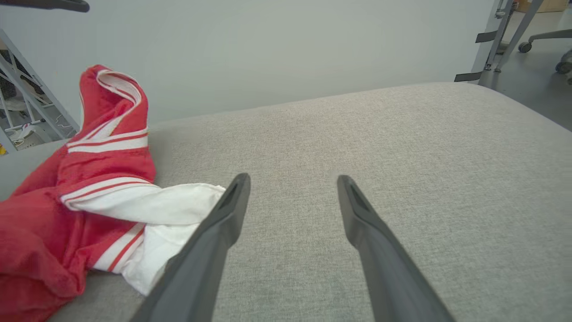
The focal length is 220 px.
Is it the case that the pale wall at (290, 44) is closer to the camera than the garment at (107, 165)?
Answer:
nope
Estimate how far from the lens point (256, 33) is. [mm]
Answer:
475 millimetres
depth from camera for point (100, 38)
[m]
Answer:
0.491 metres
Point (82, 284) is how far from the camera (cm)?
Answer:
15.2 centimetres
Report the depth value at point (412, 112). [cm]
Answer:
29.4 centimetres
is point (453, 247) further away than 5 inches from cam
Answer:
yep
